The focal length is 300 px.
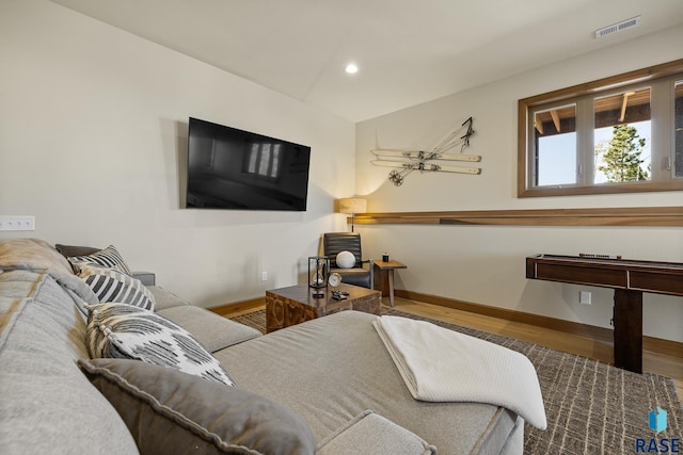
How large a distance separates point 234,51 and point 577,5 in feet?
9.38

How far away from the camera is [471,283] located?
357 centimetres

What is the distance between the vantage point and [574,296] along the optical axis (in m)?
2.90

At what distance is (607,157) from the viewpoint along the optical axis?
2.86 metres

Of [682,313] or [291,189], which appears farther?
[291,189]

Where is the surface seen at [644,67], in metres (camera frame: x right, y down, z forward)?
(2.60, -1.38, 2.62)

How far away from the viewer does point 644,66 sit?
262cm

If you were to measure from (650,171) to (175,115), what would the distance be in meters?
4.34

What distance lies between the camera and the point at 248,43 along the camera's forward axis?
2.79 meters

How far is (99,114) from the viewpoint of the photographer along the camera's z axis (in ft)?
8.27

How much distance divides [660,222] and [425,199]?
2.17 m

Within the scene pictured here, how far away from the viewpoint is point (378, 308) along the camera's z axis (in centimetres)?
262

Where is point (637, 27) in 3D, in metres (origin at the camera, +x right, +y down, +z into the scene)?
(2.41, -1.63, 2.48)

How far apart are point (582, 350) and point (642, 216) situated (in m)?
1.25

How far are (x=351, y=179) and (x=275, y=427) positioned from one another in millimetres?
4461

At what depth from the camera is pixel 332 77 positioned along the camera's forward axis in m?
3.40

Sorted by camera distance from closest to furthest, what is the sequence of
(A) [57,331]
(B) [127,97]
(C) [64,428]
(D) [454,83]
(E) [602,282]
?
(C) [64,428]
(A) [57,331]
(E) [602,282]
(B) [127,97]
(D) [454,83]

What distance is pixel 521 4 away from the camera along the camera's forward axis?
7.39ft

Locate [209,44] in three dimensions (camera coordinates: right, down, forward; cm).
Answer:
(-122, -169, 281)

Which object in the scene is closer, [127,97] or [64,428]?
[64,428]

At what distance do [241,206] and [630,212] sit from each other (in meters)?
3.68

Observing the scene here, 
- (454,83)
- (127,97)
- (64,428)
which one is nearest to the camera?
(64,428)

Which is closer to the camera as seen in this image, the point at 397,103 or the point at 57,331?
the point at 57,331
